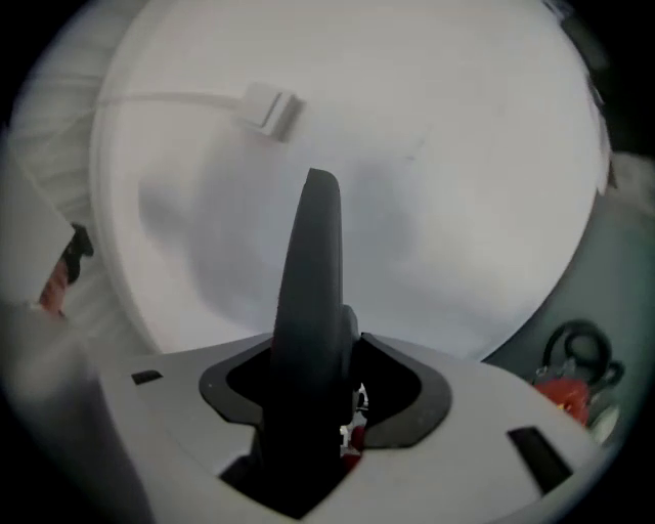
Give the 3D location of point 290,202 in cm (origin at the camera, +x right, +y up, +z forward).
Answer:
(-7.5, 11.4, 28.2)

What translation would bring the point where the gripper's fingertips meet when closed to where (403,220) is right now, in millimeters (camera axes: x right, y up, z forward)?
(153, 133, 173)

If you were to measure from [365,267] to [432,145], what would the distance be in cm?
27.7

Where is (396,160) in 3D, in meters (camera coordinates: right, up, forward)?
(0.120, 0.180, 0.233)

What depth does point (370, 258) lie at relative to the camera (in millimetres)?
322

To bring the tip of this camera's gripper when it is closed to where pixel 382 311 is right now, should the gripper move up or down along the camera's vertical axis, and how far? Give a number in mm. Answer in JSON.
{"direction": "down", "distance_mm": 80}

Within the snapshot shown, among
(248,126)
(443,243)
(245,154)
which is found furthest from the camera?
(443,243)

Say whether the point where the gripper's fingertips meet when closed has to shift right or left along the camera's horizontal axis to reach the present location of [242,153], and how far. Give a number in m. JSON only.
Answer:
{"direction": "left", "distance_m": 0.162}

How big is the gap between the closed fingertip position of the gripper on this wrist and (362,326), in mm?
358

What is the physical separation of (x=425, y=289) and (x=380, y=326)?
0.548 ft

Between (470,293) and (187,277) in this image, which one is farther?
(187,277)

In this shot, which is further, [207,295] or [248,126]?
[207,295]

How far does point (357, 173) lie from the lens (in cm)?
25.0

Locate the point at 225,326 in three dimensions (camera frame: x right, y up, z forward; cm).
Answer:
(-38.7, -24.6, 49.2)

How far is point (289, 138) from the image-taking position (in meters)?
0.229

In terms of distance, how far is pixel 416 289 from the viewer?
34.8 centimetres

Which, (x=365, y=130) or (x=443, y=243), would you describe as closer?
(x=365, y=130)

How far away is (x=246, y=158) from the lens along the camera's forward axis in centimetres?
24.6

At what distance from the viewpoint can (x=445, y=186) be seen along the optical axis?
0.788ft

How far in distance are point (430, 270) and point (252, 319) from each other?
1.726ft

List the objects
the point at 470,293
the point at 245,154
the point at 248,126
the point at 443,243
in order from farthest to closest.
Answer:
1. the point at 470,293
2. the point at 443,243
3. the point at 245,154
4. the point at 248,126

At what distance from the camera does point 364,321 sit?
0.410 m

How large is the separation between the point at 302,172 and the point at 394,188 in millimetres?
171

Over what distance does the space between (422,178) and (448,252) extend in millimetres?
174

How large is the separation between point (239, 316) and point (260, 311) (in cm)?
9.6

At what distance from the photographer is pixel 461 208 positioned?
0.830ft

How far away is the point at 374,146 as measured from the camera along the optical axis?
227mm
